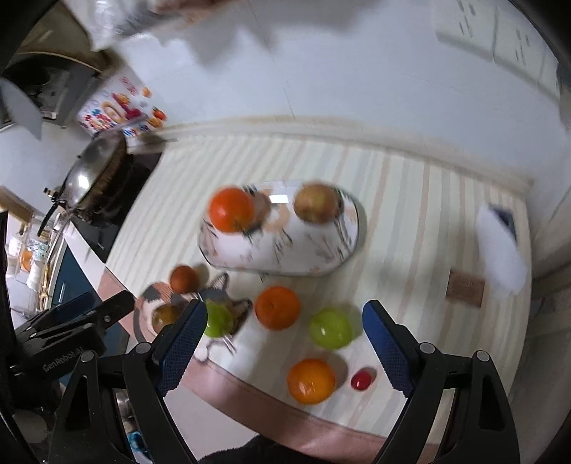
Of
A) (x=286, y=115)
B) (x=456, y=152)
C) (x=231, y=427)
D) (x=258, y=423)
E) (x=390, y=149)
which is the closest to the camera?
(x=258, y=423)

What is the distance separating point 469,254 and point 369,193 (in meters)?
0.203

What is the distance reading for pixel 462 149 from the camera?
0.279 meters

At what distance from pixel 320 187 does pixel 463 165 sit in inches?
11.77

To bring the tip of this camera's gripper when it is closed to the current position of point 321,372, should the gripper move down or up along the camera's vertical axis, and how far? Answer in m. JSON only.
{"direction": "down", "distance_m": 0.121}

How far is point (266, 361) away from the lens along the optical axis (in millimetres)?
293

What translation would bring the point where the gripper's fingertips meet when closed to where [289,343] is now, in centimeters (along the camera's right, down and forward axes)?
(0.7, 10.9, 16.6)

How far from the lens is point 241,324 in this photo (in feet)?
1.067

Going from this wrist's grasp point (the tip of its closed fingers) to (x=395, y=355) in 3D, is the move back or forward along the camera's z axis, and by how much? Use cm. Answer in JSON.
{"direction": "back", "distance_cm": 5.8}

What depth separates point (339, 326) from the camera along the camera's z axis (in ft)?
0.806

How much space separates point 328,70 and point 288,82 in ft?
0.274

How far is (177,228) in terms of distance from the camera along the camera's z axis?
0.445 m

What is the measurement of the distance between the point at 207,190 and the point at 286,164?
0.597 feet

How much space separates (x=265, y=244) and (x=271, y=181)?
0.443ft

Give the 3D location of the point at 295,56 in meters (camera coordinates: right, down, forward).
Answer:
(0.019, -0.303, 0.264)

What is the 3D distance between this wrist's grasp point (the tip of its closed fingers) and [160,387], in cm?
8.7

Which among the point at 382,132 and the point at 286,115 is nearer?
the point at 382,132

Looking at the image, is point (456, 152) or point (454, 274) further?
point (456, 152)

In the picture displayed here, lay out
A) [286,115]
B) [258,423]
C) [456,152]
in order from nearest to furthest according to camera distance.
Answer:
[258,423], [456,152], [286,115]

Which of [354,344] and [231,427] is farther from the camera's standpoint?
[231,427]

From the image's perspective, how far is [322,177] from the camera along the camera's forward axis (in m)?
0.388

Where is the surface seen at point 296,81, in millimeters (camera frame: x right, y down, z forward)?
(23, -287, 318)

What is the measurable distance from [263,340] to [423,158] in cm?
43.2

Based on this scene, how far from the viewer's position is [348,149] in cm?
39.8

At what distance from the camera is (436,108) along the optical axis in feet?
0.795

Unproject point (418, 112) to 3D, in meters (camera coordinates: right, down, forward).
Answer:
(0.226, -0.217, 0.272)

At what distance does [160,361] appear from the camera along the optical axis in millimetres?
63
